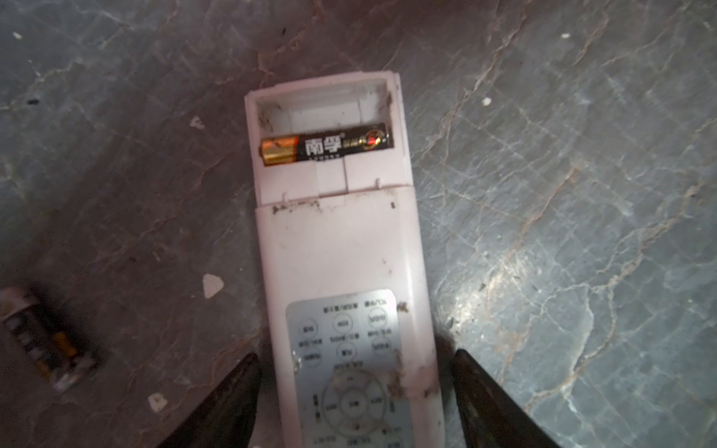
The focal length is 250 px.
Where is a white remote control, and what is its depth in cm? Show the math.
Position in the image: (337, 212)
Opposite edges: (263, 276), (422, 257)
Apparent size = √((422 − 263)² + (276 − 257)²) = 160 px
Real size ≈ 5.2 cm
Depth = focal length × real size ÷ apparent size = 250 × 5.2 ÷ 160 = 8.1 cm
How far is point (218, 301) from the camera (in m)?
0.099
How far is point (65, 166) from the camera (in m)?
0.100
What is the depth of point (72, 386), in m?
0.100
